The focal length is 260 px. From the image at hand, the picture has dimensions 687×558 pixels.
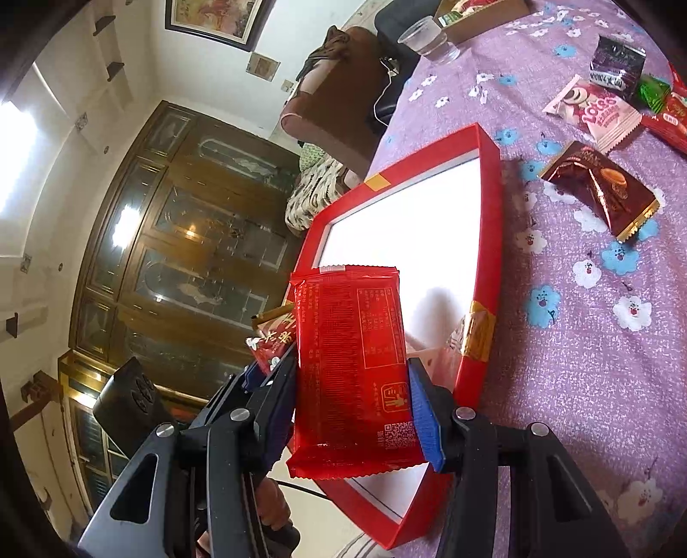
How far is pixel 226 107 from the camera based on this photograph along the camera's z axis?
2.301 metres

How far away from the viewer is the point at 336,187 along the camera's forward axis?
1.608 m

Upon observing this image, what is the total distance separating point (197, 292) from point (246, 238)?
853mm

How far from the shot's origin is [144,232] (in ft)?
7.342

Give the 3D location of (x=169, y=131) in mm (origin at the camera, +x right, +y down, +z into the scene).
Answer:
(-2200, -2004, 2172)

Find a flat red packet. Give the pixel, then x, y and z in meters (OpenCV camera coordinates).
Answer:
(352,365), at (0.001, 0.030, 0.114)

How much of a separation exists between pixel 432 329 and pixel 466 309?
1.06 inches

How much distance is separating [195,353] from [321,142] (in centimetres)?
263.4

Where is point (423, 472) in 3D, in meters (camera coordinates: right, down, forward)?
(0.043, 0.104, 0.126)

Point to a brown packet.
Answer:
(601, 189)

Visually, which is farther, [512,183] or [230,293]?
[230,293]

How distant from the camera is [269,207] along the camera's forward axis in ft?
9.670

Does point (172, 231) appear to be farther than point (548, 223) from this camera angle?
Yes

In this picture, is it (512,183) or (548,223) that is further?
(512,183)

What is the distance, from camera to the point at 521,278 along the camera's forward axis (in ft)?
0.417

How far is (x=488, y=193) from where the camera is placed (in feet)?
0.413

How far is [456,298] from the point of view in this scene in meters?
0.153

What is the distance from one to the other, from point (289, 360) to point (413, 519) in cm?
10.4

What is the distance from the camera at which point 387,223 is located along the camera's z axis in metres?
0.243
